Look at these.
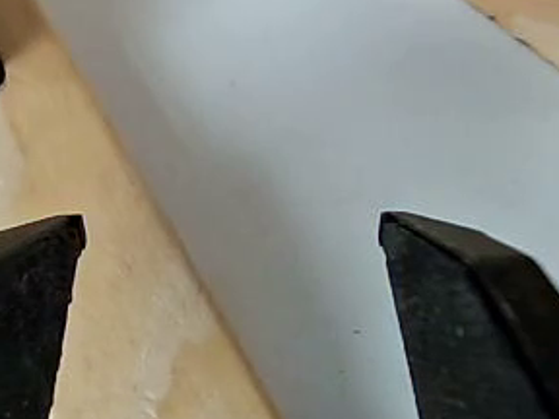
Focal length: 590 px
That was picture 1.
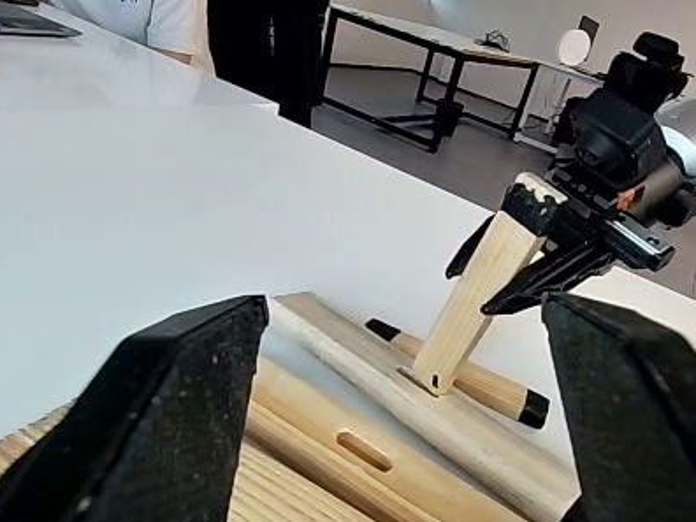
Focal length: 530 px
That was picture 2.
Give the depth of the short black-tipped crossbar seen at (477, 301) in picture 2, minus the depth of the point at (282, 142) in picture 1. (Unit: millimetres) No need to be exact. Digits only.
137

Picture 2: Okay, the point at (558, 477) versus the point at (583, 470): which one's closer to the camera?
point at (583, 470)

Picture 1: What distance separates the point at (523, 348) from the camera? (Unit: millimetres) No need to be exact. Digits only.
65

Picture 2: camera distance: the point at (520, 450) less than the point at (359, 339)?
Yes

